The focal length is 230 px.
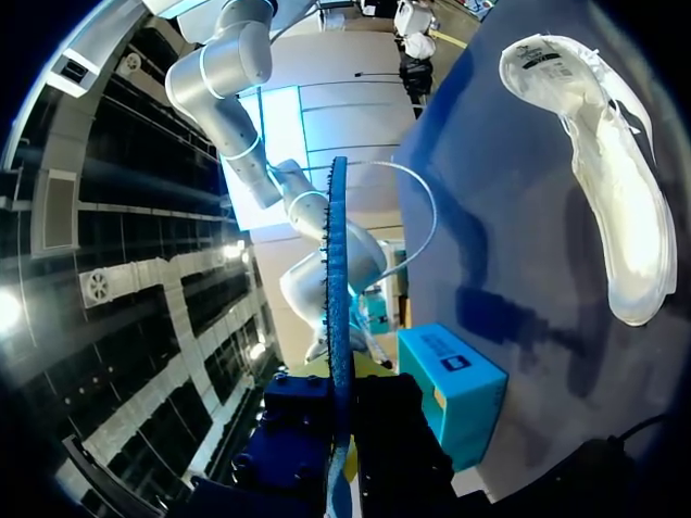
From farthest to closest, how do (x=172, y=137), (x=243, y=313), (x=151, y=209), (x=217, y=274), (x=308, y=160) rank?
(x=243, y=313) → (x=217, y=274) → (x=172, y=137) → (x=151, y=209) → (x=308, y=160)

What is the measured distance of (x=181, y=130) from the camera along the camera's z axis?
11.018 feet

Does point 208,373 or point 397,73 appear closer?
point 397,73

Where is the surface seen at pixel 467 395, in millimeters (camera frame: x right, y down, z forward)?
(216, 238, 309)

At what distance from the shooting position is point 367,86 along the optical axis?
1.88 m

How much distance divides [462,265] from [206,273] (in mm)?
5001

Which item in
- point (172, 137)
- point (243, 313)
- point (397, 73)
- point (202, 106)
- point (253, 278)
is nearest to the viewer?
point (202, 106)

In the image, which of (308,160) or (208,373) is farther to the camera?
(208,373)

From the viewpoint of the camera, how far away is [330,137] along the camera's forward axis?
6.485 ft

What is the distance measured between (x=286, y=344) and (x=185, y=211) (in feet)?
11.08

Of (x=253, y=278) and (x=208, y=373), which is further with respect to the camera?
(x=253, y=278)

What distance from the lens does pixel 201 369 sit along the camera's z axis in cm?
361.2

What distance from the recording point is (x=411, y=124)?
1966mm

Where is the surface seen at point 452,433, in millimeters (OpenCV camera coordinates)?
(208, 334, 311)

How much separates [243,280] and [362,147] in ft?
15.53

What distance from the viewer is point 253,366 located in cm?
526.0

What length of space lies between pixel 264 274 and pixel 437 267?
6.725 feet

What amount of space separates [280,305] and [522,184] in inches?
98.26

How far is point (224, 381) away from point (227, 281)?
2.38 meters

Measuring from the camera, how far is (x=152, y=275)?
2.90m

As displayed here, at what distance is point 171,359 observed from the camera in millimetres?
2948

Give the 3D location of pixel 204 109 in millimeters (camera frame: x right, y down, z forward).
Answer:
(-243, -263, 280)

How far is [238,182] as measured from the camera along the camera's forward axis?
1.51 meters
